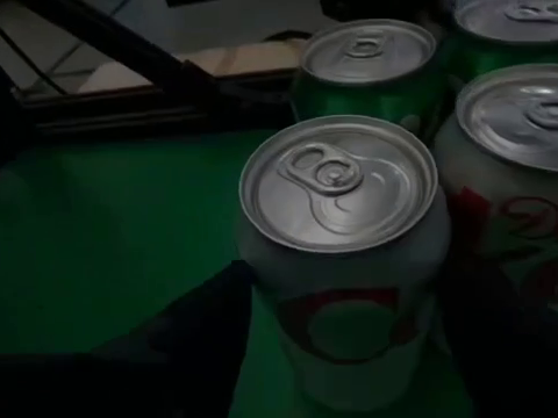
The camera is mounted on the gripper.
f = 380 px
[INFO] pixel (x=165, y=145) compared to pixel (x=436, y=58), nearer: pixel (x=436, y=58)
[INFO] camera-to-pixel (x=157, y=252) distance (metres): 0.263
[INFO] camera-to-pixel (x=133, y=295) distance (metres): 0.242
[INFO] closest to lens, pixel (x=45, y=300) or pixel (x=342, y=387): pixel (x=342, y=387)
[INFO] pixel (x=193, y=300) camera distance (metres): 0.080
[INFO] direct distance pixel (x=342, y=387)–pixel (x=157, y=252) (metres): 0.171
